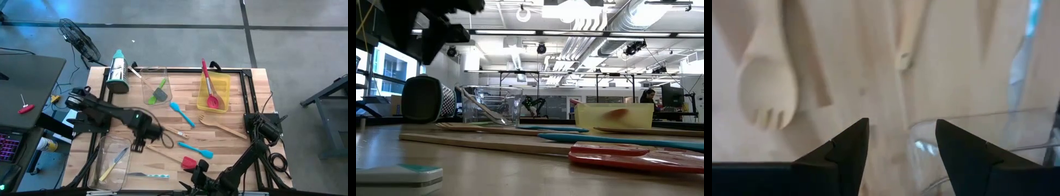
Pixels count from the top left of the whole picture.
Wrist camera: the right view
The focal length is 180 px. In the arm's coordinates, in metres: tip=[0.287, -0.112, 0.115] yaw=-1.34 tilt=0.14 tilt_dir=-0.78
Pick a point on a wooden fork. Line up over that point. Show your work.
Wooden fork: at (766, 95)
Spot straight below the gripper: (884, 89)
Offset right in the image ~ -0.137 m
Offset up in the image ~ -0.001 m
Image right, in the arm's axes = (cos(yaw), sin(yaw)) = (cos(-1.34), sin(-1.34)) = (0.229, -0.973)
Image up, in the arm's axes = (-sin(yaw), cos(yaw)) = (0.973, 0.229)
Move = offset right * image right + offset up * image up = -0.137 * (0.229, -0.973) + (-0.001) * (0.973, 0.229) = (-0.032, 0.133) m
New position = tip + move = (0.287, -0.112) + (-0.032, 0.133) = (0.255, 0.021) m
Distance to move = sqrt((-0.032)**2 + 0.133**2) = 0.137 m
Lined up already (within 0.02 m)? 0.137 >= 0.02, so no
